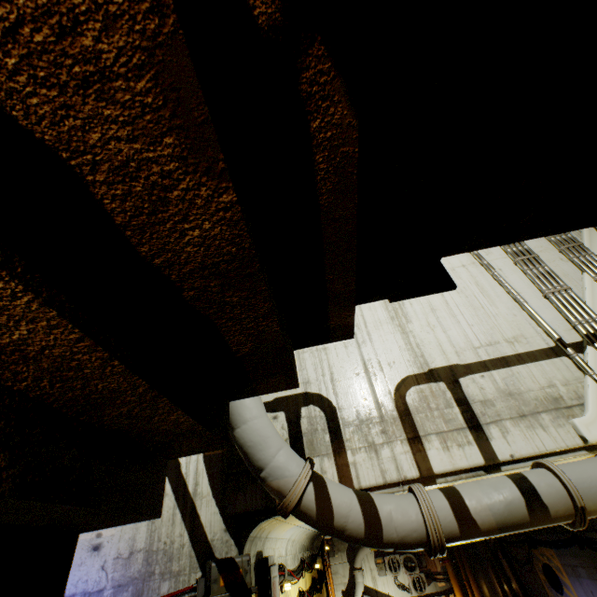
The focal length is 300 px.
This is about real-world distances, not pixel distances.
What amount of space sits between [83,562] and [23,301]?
400 cm

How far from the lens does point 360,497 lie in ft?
10.8

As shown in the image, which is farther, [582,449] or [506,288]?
[506,288]

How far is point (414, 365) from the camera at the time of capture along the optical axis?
4766mm

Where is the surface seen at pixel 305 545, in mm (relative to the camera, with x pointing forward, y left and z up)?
(8680, -203, -7174)

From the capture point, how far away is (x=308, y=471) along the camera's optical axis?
3.29 metres

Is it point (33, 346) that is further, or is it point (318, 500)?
point (318, 500)

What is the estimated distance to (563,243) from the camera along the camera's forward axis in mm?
5754

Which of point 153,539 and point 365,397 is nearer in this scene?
point 153,539

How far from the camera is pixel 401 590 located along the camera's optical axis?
624 inches

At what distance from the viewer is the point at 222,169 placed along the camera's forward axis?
0.69m

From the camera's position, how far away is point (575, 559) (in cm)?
938

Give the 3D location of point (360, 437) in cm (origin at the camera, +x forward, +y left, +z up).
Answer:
(421, -88, -195)

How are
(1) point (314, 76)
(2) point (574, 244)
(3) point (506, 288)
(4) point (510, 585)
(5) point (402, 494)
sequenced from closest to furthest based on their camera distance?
(1) point (314, 76) < (5) point (402, 494) < (3) point (506, 288) < (2) point (574, 244) < (4) point (510, 585)

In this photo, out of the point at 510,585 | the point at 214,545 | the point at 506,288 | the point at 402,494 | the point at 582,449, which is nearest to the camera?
the point at 402,494

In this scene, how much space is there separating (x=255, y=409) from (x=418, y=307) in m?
3.47

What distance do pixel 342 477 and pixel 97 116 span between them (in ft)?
14.5

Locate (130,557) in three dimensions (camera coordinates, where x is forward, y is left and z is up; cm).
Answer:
(322, 181, -279)

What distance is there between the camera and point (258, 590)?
3.96 m

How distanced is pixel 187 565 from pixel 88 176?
4.35 metres

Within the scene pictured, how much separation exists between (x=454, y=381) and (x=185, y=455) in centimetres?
424

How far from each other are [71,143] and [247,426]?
11.2 ft

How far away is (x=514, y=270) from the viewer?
5668 mm
